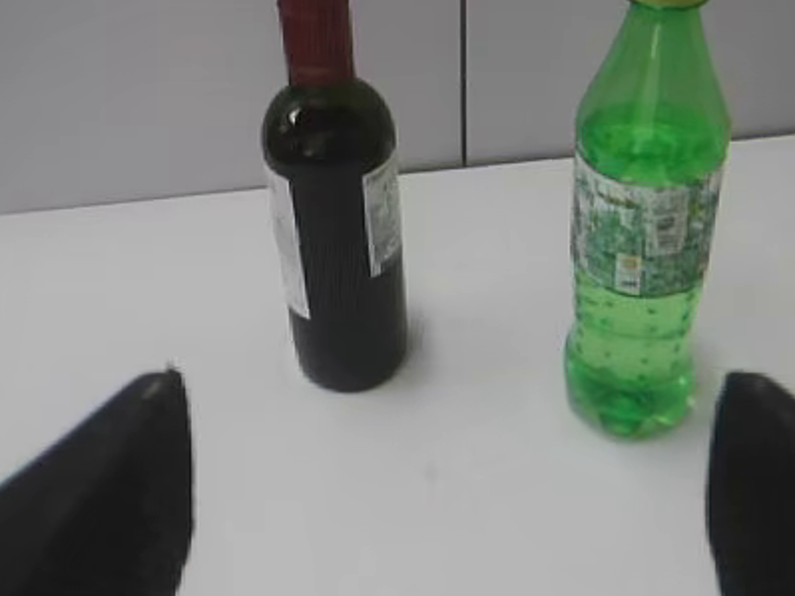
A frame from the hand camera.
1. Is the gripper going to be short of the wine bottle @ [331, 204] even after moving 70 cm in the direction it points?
Nope
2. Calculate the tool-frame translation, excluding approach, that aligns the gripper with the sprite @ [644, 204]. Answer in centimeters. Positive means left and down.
(-7.6, 6.2)
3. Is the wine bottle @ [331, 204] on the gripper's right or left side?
left
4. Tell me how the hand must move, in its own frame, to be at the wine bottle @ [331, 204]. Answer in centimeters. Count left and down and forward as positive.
(4.6, 8.1, 28.5)
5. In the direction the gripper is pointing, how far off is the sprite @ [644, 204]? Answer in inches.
9.3
